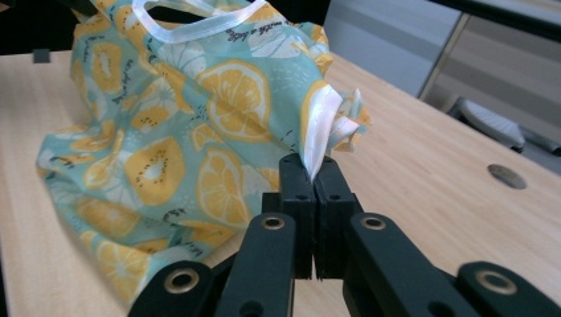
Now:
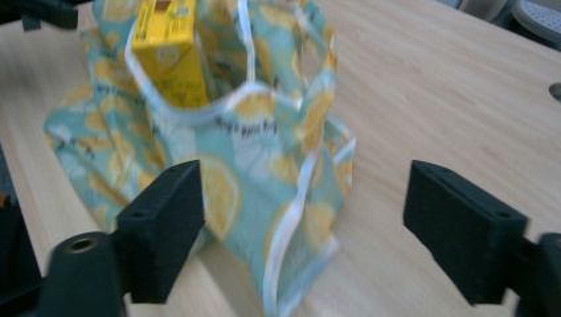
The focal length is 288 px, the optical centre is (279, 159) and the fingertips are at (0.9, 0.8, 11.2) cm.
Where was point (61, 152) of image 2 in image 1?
[51, 182]
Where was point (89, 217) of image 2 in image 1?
[71, 247]
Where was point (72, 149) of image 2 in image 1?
[60, 177]
